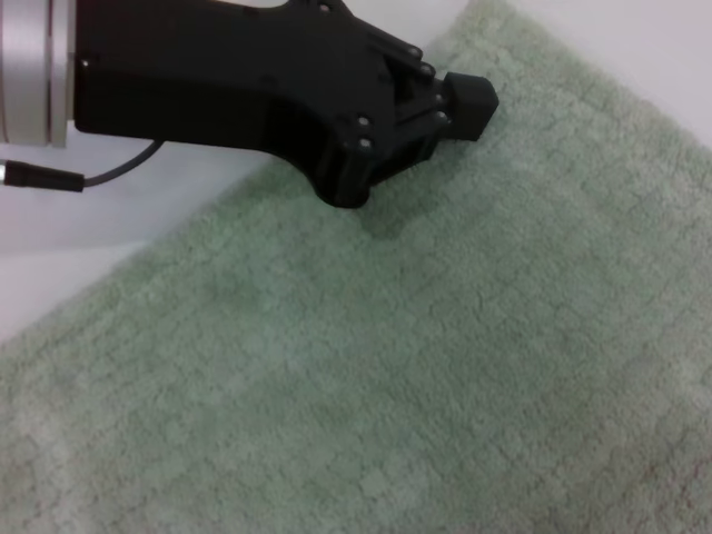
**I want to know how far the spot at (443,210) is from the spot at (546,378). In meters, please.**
Roughly 0.07 meters in a straight line.

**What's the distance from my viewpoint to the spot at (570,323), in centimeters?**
22 centimeters, roughly.

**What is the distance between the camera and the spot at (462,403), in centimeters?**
Somewhere near 22 centimeters.

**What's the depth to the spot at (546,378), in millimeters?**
218 millimeters.

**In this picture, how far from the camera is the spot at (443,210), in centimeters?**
It's 25 centimeters away.

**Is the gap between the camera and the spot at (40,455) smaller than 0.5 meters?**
Yes.

